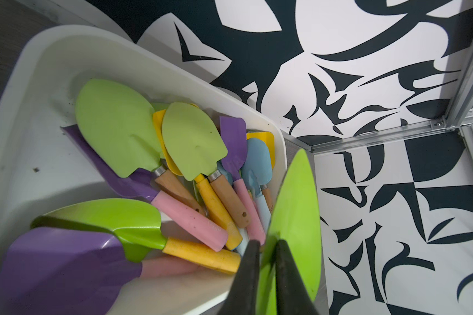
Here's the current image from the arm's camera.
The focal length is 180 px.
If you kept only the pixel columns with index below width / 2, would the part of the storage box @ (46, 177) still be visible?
Yes
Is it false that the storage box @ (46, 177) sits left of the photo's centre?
No
